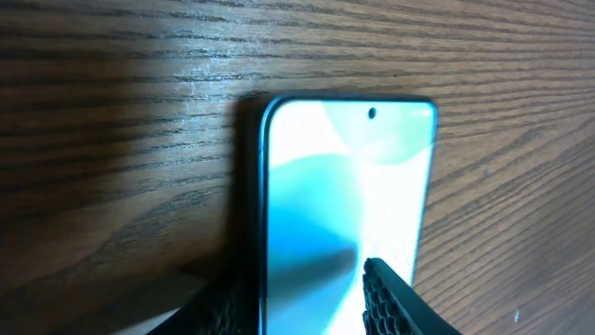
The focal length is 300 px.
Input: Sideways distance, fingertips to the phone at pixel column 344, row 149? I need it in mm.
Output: 15 millimeters right
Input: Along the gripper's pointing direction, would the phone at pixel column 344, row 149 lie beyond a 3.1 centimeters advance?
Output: no
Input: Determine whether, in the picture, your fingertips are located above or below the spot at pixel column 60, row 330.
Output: above
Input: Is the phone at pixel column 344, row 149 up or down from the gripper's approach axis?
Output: up
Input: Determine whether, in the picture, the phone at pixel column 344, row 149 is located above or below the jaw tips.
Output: above
